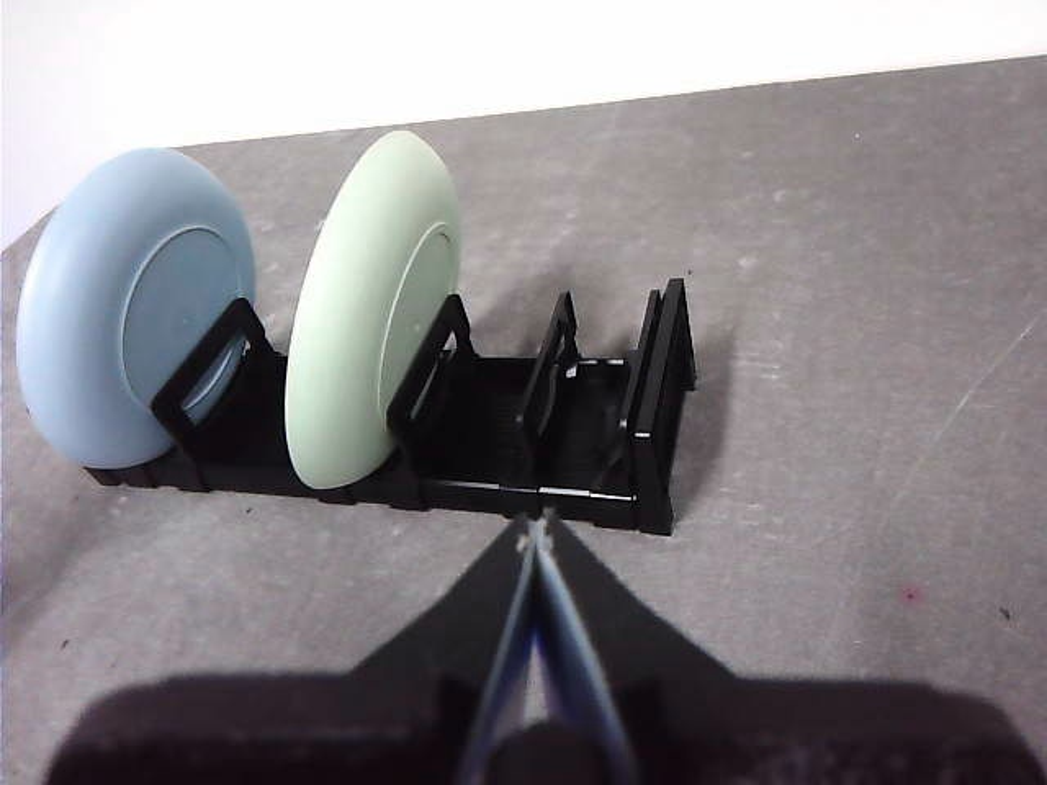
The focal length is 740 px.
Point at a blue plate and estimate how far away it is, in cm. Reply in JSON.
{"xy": [143, 257], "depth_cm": 40.8}
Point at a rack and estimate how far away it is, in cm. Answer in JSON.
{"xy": [568, 432], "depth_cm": 44.7}
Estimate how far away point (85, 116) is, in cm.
97.1
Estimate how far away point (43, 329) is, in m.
0.374
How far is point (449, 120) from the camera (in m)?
0.829
